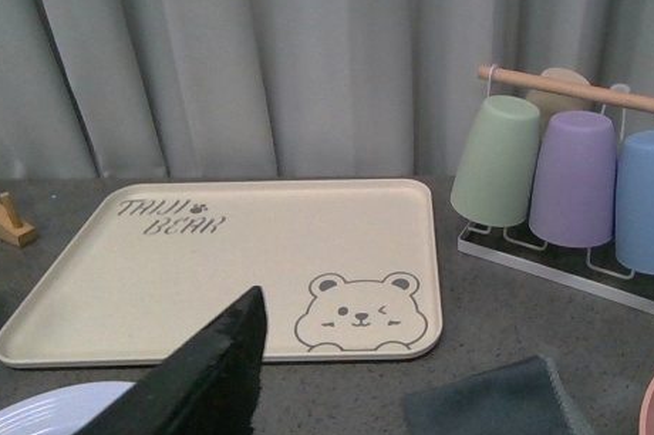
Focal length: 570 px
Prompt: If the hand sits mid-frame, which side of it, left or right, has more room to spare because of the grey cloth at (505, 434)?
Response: left

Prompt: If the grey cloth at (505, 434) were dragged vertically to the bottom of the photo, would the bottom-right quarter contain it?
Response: yes

